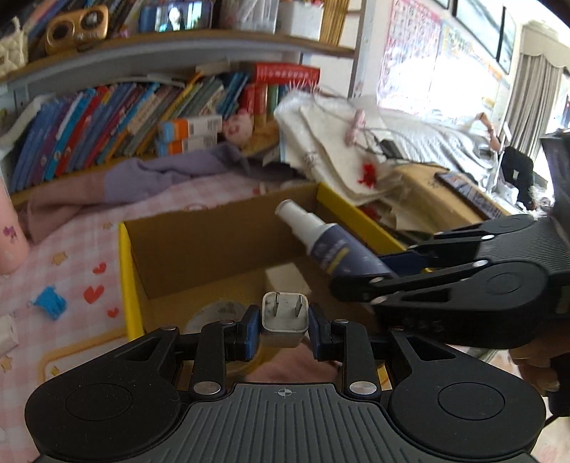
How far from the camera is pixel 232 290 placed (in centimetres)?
31.8

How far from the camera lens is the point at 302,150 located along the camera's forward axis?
463 millimetres

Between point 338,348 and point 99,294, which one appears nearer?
point 338,348

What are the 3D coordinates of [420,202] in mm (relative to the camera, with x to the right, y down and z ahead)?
(235, -75, 421)

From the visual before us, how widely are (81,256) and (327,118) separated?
54.1 centimetres

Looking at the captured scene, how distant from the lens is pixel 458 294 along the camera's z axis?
0.09m

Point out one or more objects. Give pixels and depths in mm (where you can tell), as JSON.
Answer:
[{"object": "white plug", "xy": [285, 318], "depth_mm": 131}, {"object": "small blue scrap", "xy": [50, 302]}, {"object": "yellow cardboard box", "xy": [125, 270], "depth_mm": 174}, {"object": "pink checked desk", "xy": [71, 249], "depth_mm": 331}]

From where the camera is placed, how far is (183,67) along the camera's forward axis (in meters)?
0.56

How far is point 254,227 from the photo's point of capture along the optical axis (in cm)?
30.1

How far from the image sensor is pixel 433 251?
6.47 inches

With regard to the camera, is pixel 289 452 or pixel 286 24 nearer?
pixel 289 452

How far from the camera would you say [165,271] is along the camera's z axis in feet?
0.90

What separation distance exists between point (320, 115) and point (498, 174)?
2014 millimetres

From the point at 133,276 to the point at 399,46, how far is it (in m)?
1.40

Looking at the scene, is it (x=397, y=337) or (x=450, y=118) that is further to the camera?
(x=450, y=118)

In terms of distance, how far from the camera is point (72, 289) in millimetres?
275

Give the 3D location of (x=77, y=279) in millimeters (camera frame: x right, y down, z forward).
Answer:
(-295, 48, 289)

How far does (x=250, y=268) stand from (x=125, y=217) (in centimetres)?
26.1
